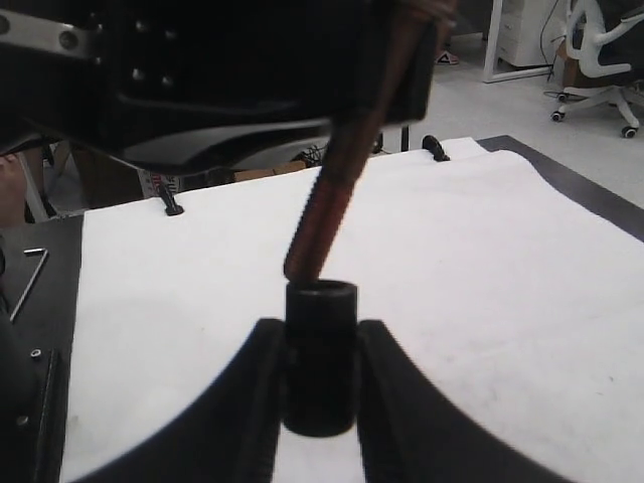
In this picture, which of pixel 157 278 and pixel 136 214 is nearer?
pixel 157 278

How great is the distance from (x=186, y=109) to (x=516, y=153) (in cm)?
72.2

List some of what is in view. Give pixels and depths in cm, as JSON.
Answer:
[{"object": "black sleeve", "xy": [320, 382], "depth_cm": 10.7}]

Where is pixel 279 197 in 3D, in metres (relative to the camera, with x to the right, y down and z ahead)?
(-0.058, -0.030, 0.675)

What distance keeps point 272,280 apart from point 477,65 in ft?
11.888

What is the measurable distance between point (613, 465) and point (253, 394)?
1.180 feet

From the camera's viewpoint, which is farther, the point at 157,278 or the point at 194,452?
the point at 157,278

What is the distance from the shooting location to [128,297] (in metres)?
0.512

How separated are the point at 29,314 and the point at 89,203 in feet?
5.203

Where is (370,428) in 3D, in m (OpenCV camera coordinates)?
(0.010, 0.041, 0.098)

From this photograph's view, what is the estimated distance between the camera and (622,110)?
103.75 inches

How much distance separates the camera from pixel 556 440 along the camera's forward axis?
35.6cm

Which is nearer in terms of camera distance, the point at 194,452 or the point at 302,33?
the point at 194,452

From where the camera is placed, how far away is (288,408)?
0.356 ft

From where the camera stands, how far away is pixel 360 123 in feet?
0.336

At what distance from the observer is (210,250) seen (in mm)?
578

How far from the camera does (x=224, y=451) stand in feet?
0.215

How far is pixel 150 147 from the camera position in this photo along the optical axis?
129mm
